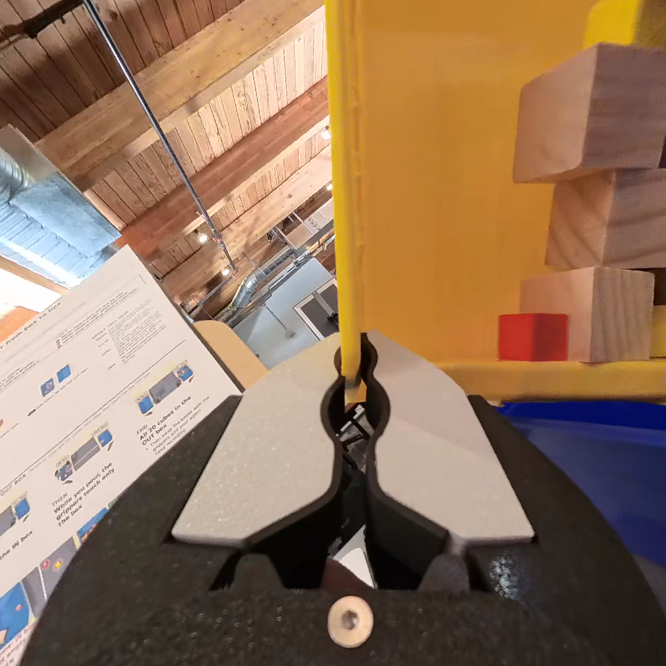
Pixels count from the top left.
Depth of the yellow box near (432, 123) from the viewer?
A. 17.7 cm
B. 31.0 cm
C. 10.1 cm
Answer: A. 17.7 cm
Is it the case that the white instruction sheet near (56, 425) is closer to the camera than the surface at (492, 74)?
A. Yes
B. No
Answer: B. No
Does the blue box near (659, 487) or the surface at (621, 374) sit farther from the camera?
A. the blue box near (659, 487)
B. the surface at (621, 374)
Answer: B. the surface at (621, 374)
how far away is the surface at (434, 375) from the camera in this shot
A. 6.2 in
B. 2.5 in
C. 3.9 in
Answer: C. 3.9 in
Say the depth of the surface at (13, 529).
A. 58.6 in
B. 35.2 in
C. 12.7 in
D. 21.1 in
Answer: C. 12.7 in
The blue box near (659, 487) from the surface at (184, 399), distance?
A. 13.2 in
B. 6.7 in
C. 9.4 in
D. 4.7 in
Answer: A. 13.2 in
